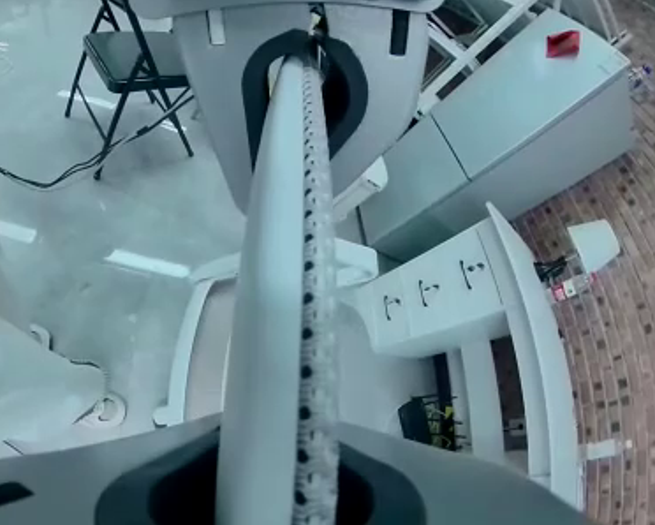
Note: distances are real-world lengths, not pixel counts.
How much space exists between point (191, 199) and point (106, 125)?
56.3 cm

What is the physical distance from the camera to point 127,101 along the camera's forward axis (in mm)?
980

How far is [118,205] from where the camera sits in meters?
0.78

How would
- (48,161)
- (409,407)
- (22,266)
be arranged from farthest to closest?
1. (409,407)
2. (48,161)
3. (22,266)

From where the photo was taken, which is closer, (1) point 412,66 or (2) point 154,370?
(1) point 412,66

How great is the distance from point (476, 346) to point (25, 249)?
1.88m

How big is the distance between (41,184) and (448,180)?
170.3 centimetres

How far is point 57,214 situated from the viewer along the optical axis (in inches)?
24.16

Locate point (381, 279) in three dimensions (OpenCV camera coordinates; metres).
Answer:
(0.257, 0.078, 1.282)

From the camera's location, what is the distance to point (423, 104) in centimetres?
141.5

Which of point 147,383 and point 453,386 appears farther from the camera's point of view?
point 453,386

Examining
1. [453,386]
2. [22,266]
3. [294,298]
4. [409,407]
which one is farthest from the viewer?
[453,386]

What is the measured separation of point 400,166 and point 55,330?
171.3 cm

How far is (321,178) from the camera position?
0.08m

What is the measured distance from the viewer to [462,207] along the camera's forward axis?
4.285 ft

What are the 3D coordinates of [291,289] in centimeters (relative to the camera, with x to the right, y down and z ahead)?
(-0.9, 0.7, 6.4)

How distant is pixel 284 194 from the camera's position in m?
0.08

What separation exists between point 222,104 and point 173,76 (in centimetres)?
92.4

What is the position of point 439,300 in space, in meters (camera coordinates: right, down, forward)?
(0.432, 0.140, 1.011)

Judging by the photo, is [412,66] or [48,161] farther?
[48,161]

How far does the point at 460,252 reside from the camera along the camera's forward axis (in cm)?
99.0

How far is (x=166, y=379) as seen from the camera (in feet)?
2.17

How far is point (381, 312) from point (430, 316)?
0.850 feet
